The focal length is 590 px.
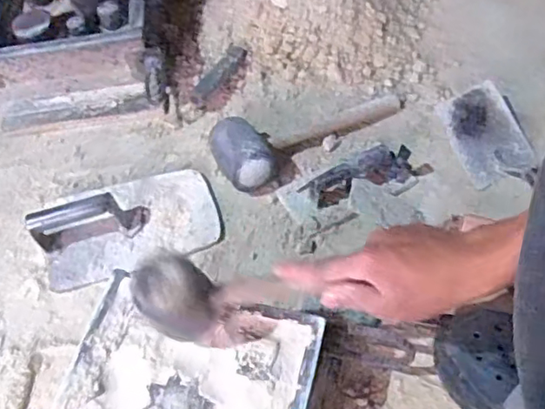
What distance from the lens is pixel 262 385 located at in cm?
53.1

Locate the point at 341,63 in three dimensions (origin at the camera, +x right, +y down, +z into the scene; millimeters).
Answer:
(107, -221, 917)

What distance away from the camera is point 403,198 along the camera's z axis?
798mm

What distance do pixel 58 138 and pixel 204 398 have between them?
1.726 feet

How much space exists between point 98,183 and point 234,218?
208mm

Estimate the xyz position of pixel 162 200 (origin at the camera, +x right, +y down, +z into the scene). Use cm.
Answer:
(-15.1, -0.5, 80.9)

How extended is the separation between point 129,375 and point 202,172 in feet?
1.151

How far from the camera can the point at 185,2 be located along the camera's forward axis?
1015mm

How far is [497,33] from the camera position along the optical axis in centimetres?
98.5

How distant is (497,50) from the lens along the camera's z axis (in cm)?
96.3

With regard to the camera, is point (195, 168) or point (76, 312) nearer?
point (76, 312)

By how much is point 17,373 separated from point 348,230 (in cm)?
43.4

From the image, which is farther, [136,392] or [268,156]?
[268,156]

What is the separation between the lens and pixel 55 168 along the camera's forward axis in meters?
0.866

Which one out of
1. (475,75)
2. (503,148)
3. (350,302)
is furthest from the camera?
(475,75)

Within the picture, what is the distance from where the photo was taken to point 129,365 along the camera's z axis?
55.7cm

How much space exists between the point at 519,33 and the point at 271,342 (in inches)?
28.89

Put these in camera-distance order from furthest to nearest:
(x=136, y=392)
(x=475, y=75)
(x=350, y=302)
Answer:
(x=475, y=75)
(x=136, y=392)
(x=350, y=302)

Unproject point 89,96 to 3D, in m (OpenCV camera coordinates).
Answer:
(-0.279, -0.166, 0.906)

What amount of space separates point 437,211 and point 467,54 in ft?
1.025

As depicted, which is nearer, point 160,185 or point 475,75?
point 160,185

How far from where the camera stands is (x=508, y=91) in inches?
35.68

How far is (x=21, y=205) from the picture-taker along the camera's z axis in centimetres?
84.0
